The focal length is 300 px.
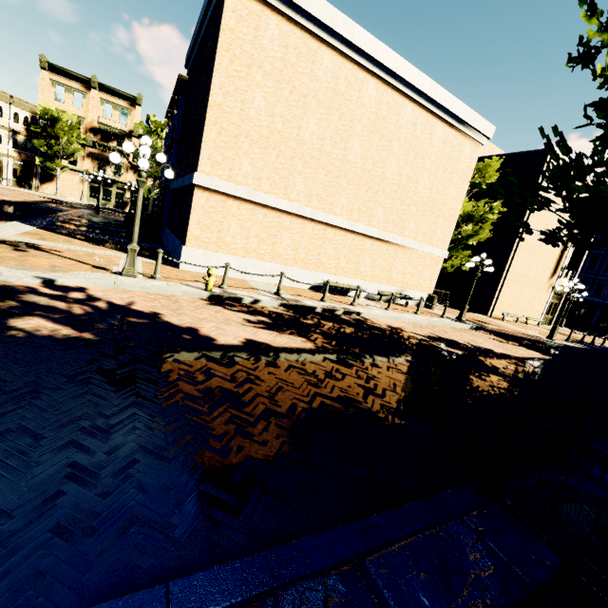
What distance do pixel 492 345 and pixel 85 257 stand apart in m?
15.1

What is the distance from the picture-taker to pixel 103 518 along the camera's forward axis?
2209mm

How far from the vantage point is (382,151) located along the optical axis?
1405cm

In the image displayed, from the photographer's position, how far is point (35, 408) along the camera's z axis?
121 inches

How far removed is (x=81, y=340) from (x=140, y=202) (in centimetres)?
487

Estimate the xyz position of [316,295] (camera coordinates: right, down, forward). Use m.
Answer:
(0.55, -0.35, 13.03)

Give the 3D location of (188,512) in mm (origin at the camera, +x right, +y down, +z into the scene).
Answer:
(-914, 1652, 2408)

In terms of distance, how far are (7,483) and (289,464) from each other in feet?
7.50

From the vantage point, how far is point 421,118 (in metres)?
14.5

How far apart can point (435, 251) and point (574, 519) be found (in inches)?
626

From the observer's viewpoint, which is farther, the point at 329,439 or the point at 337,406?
the point at 337,406

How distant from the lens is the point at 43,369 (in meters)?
3.73

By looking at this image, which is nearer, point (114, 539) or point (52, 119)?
point (114, 539)

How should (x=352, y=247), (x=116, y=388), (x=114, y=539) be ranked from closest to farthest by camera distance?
(x=114, y=539) < (x=116, y=388) < (x=352, y=247)

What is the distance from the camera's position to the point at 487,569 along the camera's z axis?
2393mm

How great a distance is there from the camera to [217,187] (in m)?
11.2

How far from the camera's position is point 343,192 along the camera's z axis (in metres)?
13.7

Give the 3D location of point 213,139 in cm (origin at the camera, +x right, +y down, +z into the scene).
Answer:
(-321, -583, 1075)

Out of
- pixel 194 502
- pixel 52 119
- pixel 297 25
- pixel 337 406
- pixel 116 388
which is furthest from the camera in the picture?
pixel 52 119

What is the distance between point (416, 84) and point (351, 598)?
56.2ft

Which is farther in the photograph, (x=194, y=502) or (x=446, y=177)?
(x=446, y=177)

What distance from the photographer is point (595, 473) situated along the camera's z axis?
4219 mm

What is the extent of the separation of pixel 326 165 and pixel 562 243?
11564 millimetres
